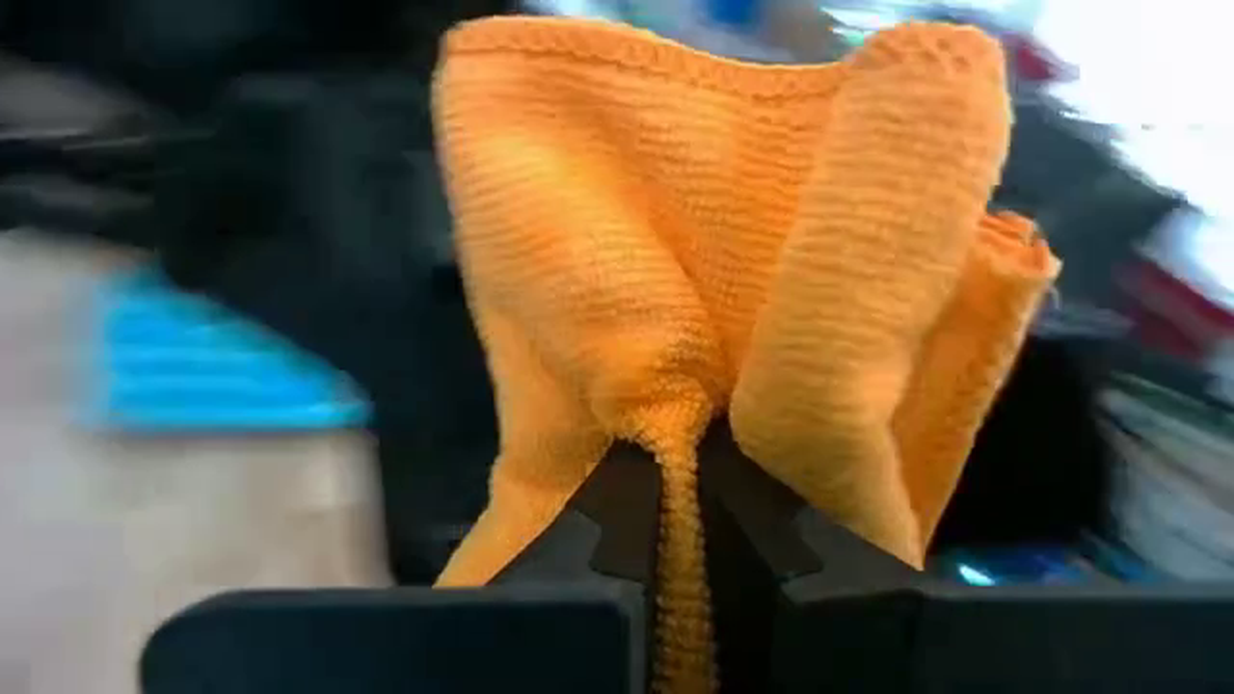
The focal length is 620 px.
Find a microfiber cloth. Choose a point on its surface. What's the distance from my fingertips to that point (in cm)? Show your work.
Where the fingertips would meet: at (676, 455), depth ≈ 10.9 cm
Microfiber cloth: at (739, 257), depth ≈ 9.3 cm
Forward = object depth - fingertip depth = 9.3 - 10.9 = -1.6 cm
Right of the fingertips ≈ 0.8 cm
Down from the fingertips ≈ -3.2 cm
Distance = √(forward² + right² + down²) = √((-1.6)² + 0.8² + (-3.2)²) = 3.7 cm
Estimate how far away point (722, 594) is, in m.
0.075
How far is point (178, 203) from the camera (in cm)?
12.8
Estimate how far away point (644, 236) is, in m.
0.094
